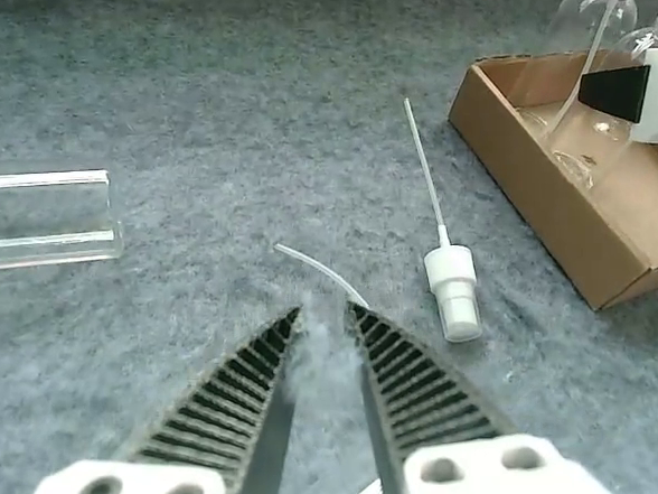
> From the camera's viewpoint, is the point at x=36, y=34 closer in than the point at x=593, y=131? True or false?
true
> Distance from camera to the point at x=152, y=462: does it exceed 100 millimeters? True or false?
false
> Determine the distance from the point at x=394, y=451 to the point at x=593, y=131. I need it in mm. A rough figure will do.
approx. 340 millimeters
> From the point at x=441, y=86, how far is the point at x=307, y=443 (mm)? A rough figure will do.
approx. 257 millimeters
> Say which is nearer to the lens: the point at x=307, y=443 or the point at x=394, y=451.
the point at x=394, y=451
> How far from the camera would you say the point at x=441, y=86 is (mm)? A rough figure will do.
approx. 349 millimeters
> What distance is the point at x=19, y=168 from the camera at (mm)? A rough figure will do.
approx. 240 millimeters
